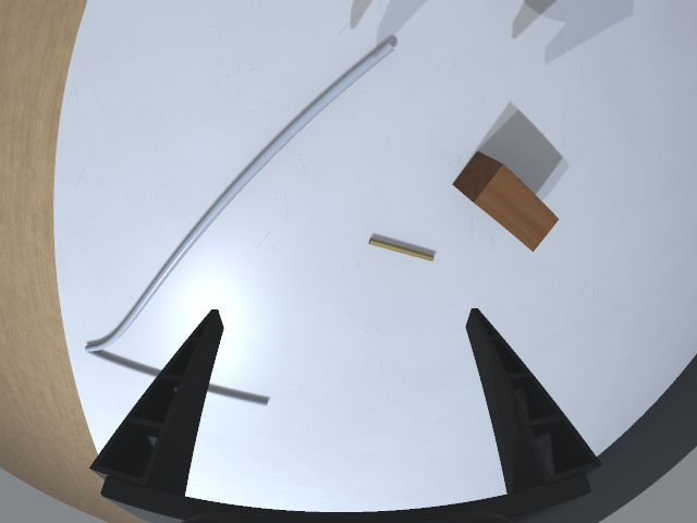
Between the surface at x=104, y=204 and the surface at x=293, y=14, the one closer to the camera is the surface at x=293, y=14.
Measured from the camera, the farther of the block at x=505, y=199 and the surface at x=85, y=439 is the surface at x=85, y=439.
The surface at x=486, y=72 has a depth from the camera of 7.4 inches.
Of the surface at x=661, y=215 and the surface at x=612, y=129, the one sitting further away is the surface at x=661, y=215.
